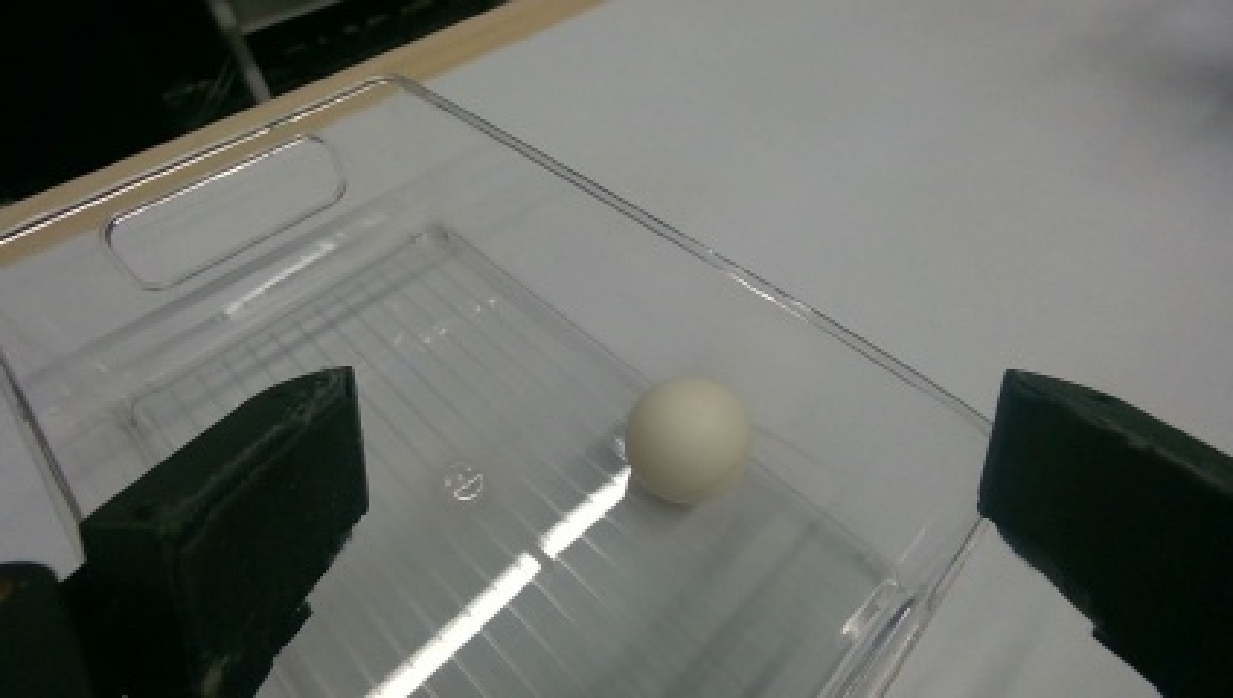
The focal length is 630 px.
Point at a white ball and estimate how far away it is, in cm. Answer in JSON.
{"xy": [687, 428], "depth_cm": 19.8}
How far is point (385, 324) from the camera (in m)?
0.28
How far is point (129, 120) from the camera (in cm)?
116.1
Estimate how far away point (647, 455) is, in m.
0.20
